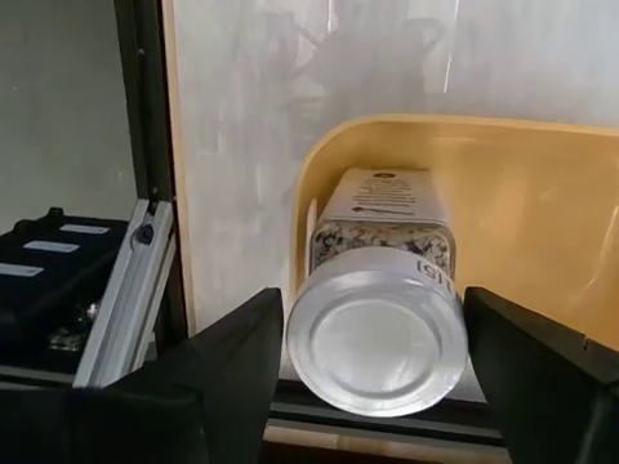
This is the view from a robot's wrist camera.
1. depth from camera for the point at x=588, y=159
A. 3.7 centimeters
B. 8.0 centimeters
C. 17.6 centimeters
C. 17.6 centimeters
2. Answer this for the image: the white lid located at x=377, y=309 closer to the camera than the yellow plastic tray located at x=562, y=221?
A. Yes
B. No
A. Yes
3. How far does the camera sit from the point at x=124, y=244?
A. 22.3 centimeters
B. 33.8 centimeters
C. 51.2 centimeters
A. 22.3 centimeters
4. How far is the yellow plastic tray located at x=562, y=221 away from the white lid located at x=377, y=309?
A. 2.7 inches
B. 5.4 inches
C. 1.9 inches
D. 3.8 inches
B. 5.4 inches
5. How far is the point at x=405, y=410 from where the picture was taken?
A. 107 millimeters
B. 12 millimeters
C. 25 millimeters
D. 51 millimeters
A. 107 millimeters
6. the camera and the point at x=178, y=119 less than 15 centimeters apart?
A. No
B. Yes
A. No
